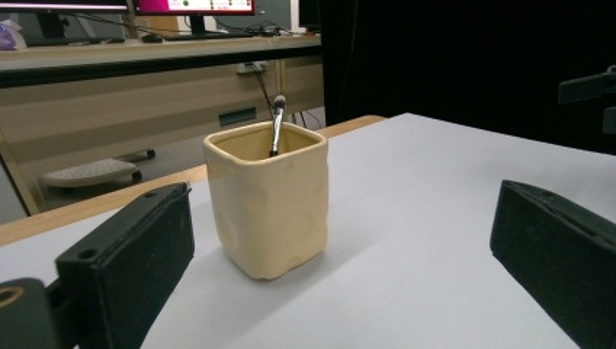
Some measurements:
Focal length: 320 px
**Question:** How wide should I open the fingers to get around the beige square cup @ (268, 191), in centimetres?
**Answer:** 9.3

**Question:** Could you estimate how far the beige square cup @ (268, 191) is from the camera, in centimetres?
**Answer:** 21.8

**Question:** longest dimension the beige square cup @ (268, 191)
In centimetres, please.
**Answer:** 13.5

